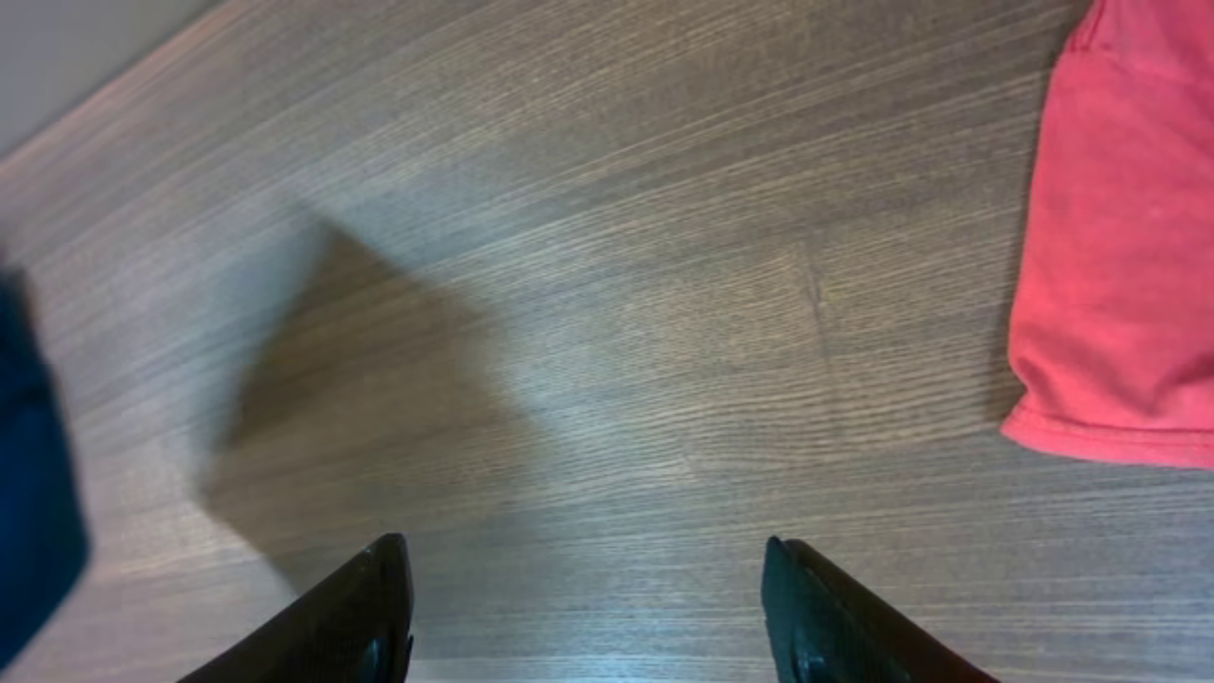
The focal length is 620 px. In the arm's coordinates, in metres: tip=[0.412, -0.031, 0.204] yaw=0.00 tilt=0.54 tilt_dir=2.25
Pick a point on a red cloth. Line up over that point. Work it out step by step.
Red cloth: pixel (1114, 295)
Where the gripper would land: (759, 406)
Error right in the image ≈ 0.137 m
Error up in the image ≈ 0.052 m
Image right, in the arm's axes = (cos(yaw), sin(yaw)) = (cos(0.00), sin(0.00)) = (1.000, 0.000)
Image up, in the arm's axes = (-sin(yaw), cos(yaw)) = (0.000, 1.000)
Move = error right × image right + error up × image up = 0.137 × (1.000, 0.000) + 0.052 × (0.000, 1.000) = (0.137, 0.052) m
Goal = tip + move = (0.412, -0.031) + (0.137, 0.052) = (0.549, 0.021) m
Length of the move = √(0.137² + 0.052²) = 0.147 m
Lined up already (within 0.02 m)? 0.147 ≥ 0.02, so no
